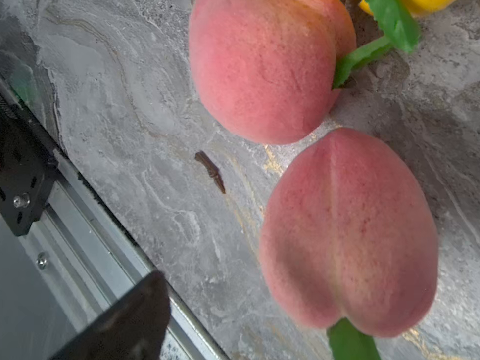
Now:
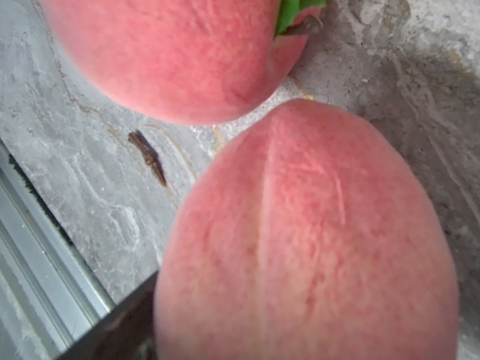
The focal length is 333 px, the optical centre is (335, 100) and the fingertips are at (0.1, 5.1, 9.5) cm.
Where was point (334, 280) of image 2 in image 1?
[375, 220]
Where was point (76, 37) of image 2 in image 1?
[226, 93]
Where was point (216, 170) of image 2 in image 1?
[301, 167]
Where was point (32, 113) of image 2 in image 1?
[103, 138]
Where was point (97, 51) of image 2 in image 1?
[237, 101]
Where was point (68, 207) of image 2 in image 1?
[134, 214]
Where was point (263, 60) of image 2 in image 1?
[325, 105]
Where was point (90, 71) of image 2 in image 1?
[226, 112]
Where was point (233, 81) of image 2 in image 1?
[309, 117]
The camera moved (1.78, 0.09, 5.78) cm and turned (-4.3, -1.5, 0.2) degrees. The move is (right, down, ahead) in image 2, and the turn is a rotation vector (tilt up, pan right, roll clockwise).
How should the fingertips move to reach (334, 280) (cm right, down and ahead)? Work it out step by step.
Same point in image 1: (375, 220)
Lens distortion: small
Without the rotation = (375, 220) rotated by (4.3, 1.5, -0.2) degrees = (383, 193)
Shift in y = 193 − 280 = -87 px
Pixels from centre = 193 − 100 = 93 px
Depth = (focal length × move down − pixels from centre × move ahead) ÷ shift = (333 × 0.09 − 93 × 5.78) ÷ (-87) = (29.97 − 537.54) ÷ (-87) = -507.57 ÷ (-87) = 5.8 cm
Right of the camera ≈ 0.0 cm
Down from the camera ≈ 2.9 cm
From the fingertips = (right, down, depth) − fingertips = (0.0, 2.9, 5.8) − (0.1, 5.1, 9.5) = (-0.1, -2.2, -3.7) cm
Would the fingertips close on that exact spot? no
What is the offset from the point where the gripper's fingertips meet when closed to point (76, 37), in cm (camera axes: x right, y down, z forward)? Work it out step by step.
Same point in image 1: (226, 93)
Lens distortion: small
Without the rotation = (226, 93) rotated by (4.3, 1.5, -0.2) degrees = (235, 68)
Shift in x = 235 − 76 = 159 px
Pixels from centre = 235 − 335 = -100 px
Depth = (focal length × move right − pixels from centre × move ahead) ÷ shift = (333 × 1.78 − (-100) × 5.78) ÷ 159 = (592.74 − (-578)) ÷ 159 = 1170.74 ÷ 159 = 7.4 cm
Right of the camera = (x − centre x) × depth ÷ focal length = (76 − 335) × 7.4 ÷ 333 = -5.8 cm
Down from the camera = (y − centre y) × depth ÷ focal length = (37 − 100) × 7.4 ÷ 333 = -1.4 cm
From the fingertips = (right, down, depth) − fingertips = (-5.8, -1.4, 7.4) − (0.1, 5.1, 9.5) = (-5.9, -6.5, -2.1) cm
Would the fingertips close on that exact spot? no
